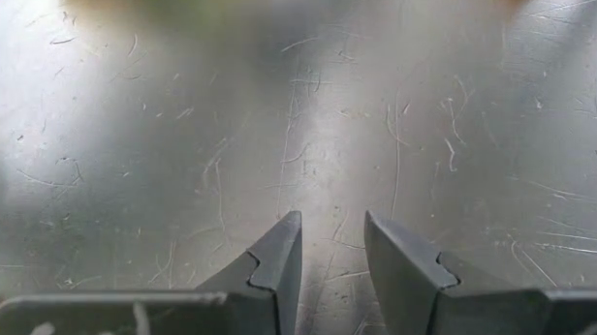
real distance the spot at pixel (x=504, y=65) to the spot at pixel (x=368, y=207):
12.7 cm
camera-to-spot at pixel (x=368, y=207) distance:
15.1 cm
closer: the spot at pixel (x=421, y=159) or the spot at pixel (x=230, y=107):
the spot at pixel (x=421, y=159)
